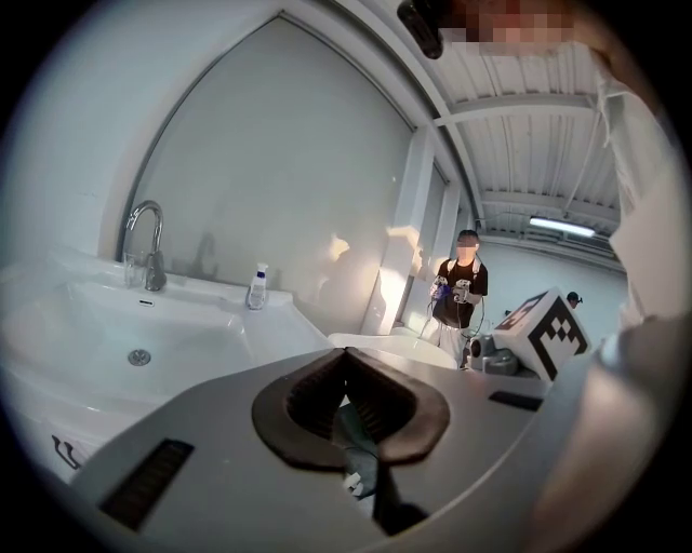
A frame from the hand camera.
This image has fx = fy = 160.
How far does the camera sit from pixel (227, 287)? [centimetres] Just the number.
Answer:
51.0
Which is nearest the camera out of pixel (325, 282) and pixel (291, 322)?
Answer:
pixel (291, 322)
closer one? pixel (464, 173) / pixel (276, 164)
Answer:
pixel (276, 164)
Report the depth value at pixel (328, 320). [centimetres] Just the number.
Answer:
105.1
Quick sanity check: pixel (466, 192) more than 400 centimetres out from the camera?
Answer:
no
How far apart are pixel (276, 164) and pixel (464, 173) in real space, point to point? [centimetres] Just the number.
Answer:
244.2
